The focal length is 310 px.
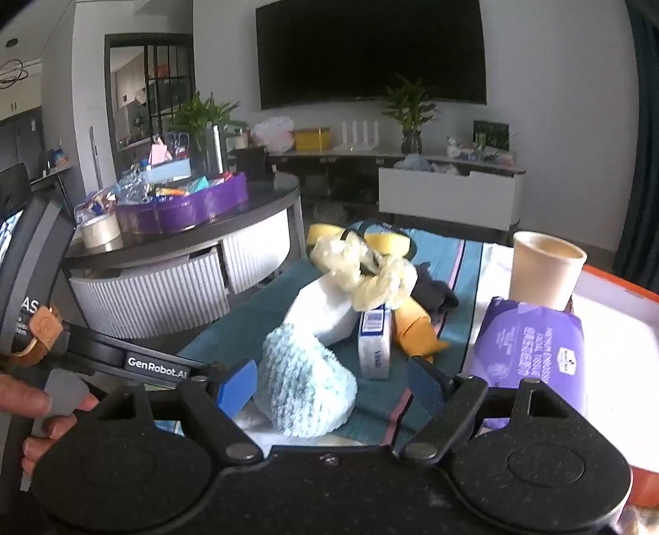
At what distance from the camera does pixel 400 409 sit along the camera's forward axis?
8.92 inches

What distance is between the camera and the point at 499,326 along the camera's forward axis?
21.4 cm

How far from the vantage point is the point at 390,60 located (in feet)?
4.07

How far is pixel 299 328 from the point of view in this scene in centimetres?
20.2

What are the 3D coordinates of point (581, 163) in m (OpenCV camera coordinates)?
(1.256, -0.655, 1.083)

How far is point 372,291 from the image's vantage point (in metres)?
0.24

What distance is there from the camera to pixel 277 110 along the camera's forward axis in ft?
5.48

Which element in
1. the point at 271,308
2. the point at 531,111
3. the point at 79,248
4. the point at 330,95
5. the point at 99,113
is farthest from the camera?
the point at 99,113

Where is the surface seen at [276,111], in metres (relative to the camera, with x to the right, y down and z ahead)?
(-0.362, -1.142, 1.676)

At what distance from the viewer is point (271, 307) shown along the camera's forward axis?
1.196 ft

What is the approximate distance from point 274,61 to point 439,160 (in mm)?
1202

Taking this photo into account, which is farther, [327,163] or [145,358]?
[327,163]

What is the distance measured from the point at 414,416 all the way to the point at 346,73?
172.2 cm

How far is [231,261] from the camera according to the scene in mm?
649

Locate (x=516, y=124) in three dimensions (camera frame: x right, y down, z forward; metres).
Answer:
(0.912, -0.841, 1.173)

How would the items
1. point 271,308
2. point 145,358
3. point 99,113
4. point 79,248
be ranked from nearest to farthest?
point 145,358
point 271,308
point 79,248
point 99,113

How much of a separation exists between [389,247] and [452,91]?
1430 mm

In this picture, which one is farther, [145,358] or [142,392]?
[145,358]

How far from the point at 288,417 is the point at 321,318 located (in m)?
0.10

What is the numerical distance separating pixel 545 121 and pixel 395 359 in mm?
1576

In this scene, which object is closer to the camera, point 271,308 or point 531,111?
point 271,308

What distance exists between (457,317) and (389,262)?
0.527 ft

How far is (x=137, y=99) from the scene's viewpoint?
101.46 inches
